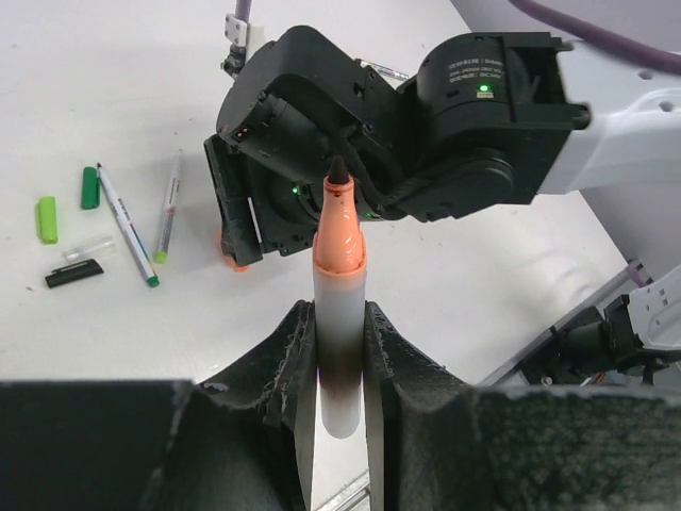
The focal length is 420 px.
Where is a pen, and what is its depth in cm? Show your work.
Position in the image: (338, 309)
Edges: (314, 298), (364, 298)
Span in pixels = 364 - 314 = 50 px
True span ≈ 1.4 cm
Distance from the camera = focal length · true span / span in pixels = 420 · 1.4 / 50 = 11.8 cm
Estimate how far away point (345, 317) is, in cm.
11.5
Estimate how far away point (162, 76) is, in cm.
46.7
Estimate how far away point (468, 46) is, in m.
0.20
